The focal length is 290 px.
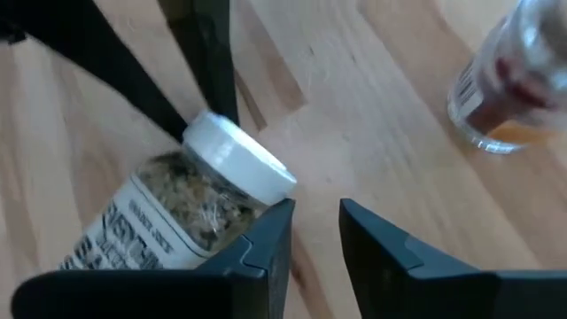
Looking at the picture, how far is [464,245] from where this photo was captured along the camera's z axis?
0.377 ft

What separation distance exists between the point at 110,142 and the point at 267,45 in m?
0.105

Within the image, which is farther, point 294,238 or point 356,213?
point 294,238

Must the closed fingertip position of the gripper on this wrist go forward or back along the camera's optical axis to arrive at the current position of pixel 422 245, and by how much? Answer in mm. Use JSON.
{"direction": "back", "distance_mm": 41}

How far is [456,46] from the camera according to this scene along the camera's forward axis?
133 mm

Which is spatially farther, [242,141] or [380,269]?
[242,141]

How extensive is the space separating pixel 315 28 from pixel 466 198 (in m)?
0.109

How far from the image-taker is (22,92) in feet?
0.615

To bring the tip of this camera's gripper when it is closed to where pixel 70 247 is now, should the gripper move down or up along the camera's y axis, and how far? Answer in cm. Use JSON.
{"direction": "down", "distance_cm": 2.8}

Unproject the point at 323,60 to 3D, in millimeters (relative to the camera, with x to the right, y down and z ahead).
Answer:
(18, -51, 146)

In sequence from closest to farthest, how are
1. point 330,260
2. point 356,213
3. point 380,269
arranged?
point 380,269
point 356,213
point 330,260

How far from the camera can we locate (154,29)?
174 mm

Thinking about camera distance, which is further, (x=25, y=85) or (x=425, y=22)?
(x=25, y=85)

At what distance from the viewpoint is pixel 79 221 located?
0.513 ft

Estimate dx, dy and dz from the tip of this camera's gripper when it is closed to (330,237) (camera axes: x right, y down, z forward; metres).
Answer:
(0.008, 0.015, 0.017)

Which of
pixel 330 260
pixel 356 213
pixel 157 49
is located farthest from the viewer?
pixel 157 49

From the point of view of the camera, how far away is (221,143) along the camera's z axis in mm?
95

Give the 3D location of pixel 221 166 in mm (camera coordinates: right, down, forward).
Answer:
(-22, 1, 93)

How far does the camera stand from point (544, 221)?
11.1 cm

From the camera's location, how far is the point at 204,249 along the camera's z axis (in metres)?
0.091

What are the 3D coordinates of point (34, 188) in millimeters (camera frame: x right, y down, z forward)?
(-150, 16, 168)

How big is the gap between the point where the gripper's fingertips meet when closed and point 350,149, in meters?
0.038

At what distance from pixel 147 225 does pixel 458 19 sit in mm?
159

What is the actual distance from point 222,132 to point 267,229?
1.47 inches

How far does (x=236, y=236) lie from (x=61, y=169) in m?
0.137

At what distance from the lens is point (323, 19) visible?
15.1 cm
